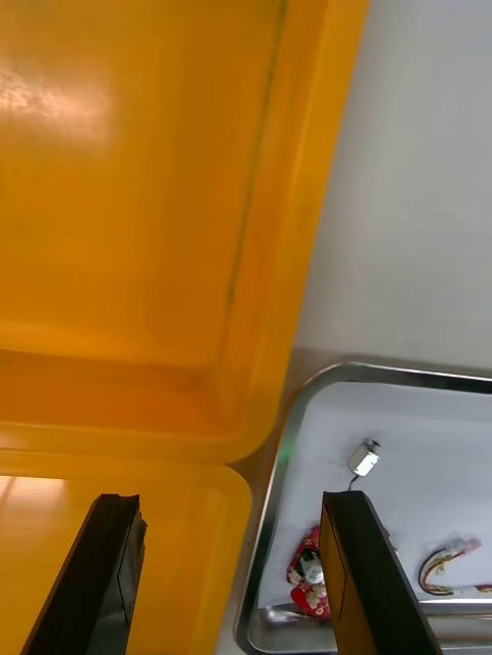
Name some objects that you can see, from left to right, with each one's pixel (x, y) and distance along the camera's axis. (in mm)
1. yellow plastic bin: [164, 164], 217 mm
2. red patterned object: [304, 571], 298 mm
3. wire cable with connector: [437, 561], 342 mm
4. silver metal tray: [464, 628], 350 mm

